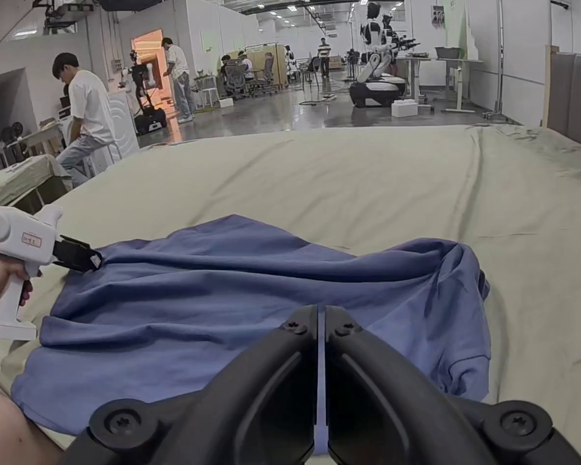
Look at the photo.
I want to know how far the surface at [497, 125] is from the camera.
Answer: Approximately 35.1 in.
How far apart, point to point, are the surface at [89, 144] and the surface at [114, 272]?
Answer: Close to 73.0 in.
How distant is the surface at [188, 173] from the surface at [474, 233]?
Answer: Around 29.8 in, point to point.
Please give distance of the surface at [497, 125] from the surface at [380, 255].
Answer: Around 41.0 in.
What distance separates the surface at [89, 144] from the camera?
Answer: It's 65.7 in away.
depth from camera for the surface at [188, 173]
Answer: That's 31.6 in.
What's the depth to the surface at [114, 272]?
Answer: The surface at [114, 272] sits about 16.5 in away.
